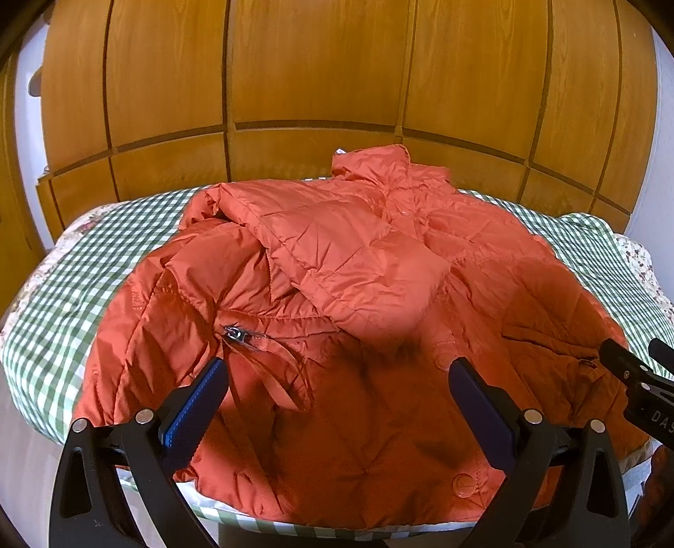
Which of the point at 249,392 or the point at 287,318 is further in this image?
the point at 287,318

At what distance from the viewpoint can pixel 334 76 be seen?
0.444 metres

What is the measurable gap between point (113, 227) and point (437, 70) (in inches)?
29.46

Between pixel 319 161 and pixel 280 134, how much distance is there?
11.2 centimetres

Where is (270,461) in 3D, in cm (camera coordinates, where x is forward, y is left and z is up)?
(11.9, 3.8, -10.4)

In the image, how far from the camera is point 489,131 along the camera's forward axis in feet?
1.696

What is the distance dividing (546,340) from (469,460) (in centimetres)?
15.5

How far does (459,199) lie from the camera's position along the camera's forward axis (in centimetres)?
38.7

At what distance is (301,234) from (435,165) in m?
0.539

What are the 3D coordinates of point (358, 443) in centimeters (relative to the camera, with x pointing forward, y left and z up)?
(13.2, -1.2, -9.7)

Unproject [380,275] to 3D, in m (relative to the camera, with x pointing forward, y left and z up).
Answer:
(0.195, -0.032, -0.001)

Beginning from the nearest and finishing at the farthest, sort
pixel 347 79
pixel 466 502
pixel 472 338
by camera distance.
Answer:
pixel 466 502, pixel 472 338, pixel 347 79

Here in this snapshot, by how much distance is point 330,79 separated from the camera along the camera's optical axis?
0.449 metres

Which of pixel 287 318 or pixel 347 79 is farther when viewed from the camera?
pixel 347 79

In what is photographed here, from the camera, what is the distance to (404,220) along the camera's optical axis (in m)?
0.383

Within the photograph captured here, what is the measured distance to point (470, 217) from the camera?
34.2cm

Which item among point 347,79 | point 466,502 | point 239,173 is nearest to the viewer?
point 466,502

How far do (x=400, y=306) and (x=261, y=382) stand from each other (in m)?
0.106

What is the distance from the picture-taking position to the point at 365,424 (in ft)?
0.466

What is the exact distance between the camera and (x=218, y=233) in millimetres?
182

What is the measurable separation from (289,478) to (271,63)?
0.635 m

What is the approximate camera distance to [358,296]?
18.3 cm
